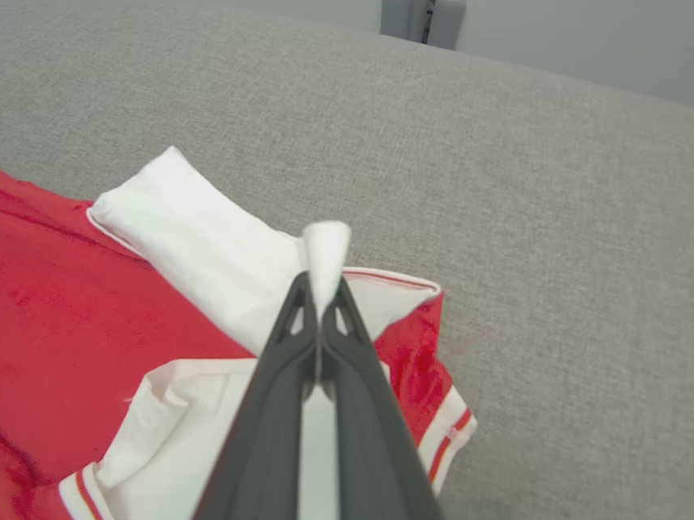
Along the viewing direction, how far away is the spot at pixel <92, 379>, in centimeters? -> 17.8 centimeters or so.
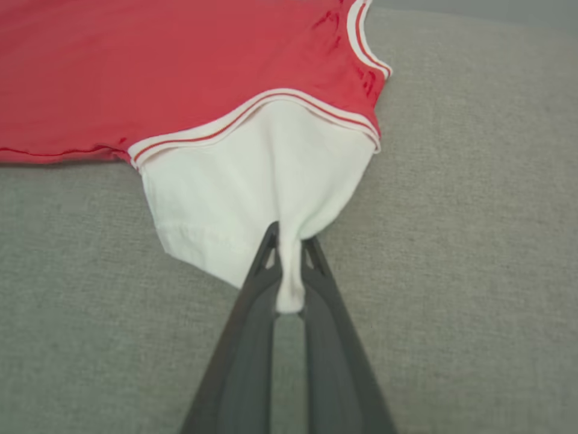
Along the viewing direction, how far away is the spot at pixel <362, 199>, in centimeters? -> 17.7 centimeters or so.
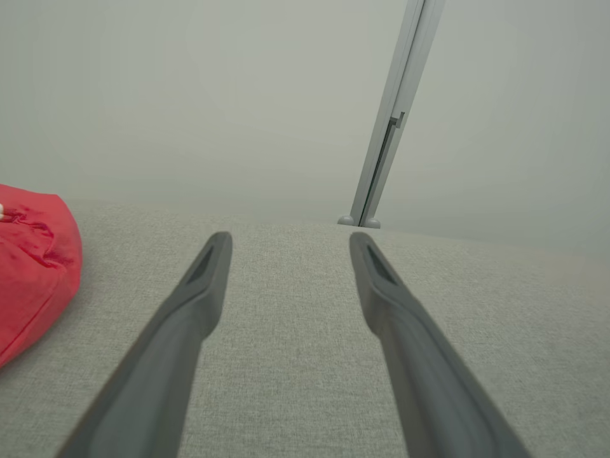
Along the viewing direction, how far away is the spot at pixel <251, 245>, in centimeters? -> 37.8 centimeters or so.
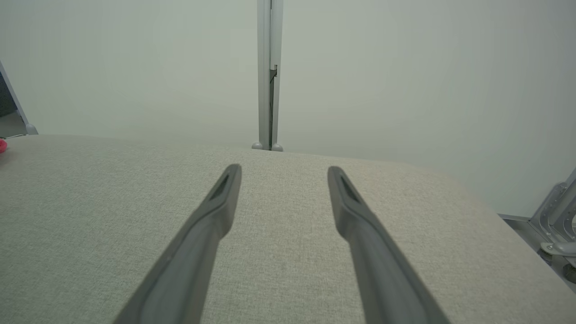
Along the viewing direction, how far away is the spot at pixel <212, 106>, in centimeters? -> 73.8 centimeters or so.
